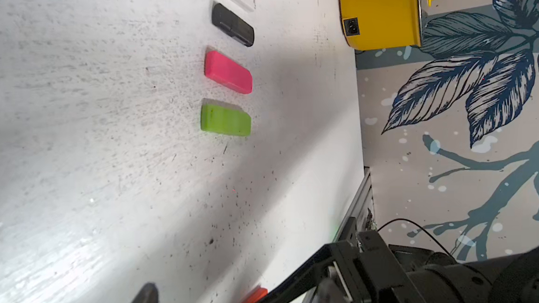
the pink drive less than 7.2 centimetres from the end effector fingertips
(yes/no) Answer: no
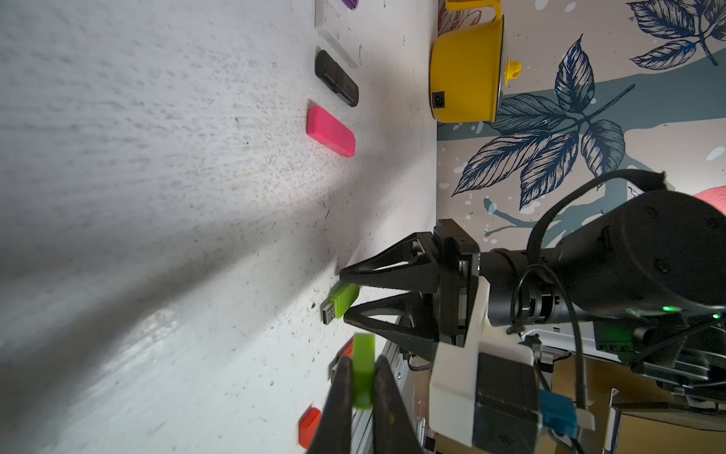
the pink drive less than 7.3 centimetres from the end effector fingertips
(yes/no) Answer: no
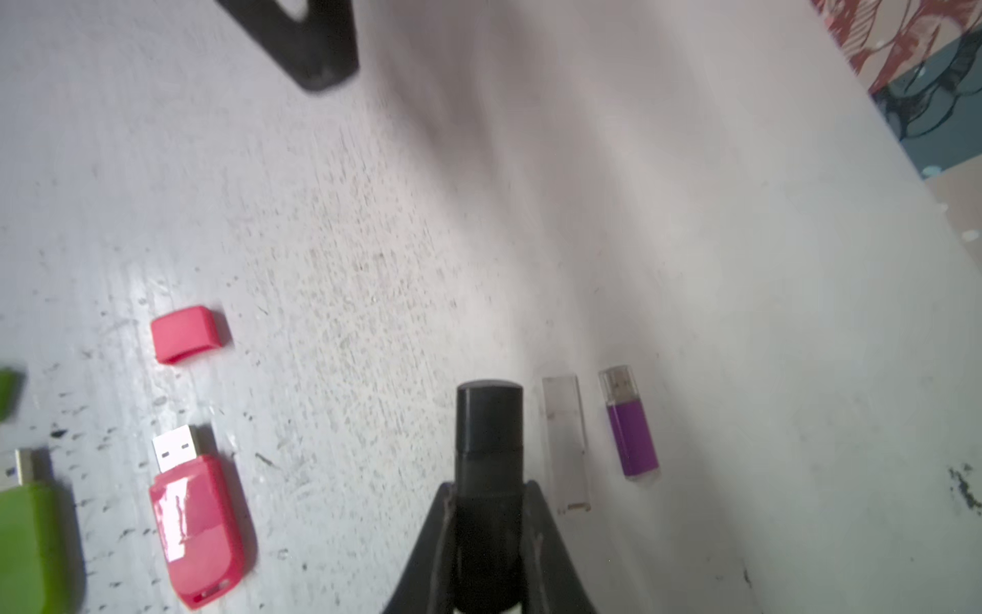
the purple usb drive less than 5 centimetres from the end effector fingertips
(yes/no) Answer: no
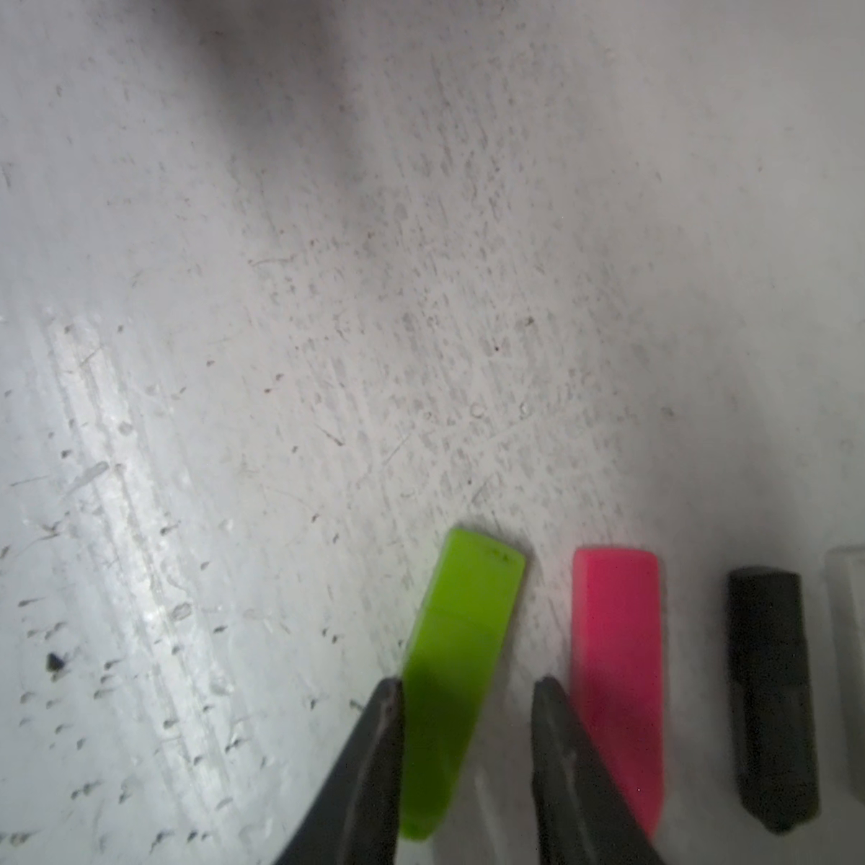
the pink drive at pixel [618, 646] less than 2 centimetres from the end effector fingertips
(yes/no) Answer: no
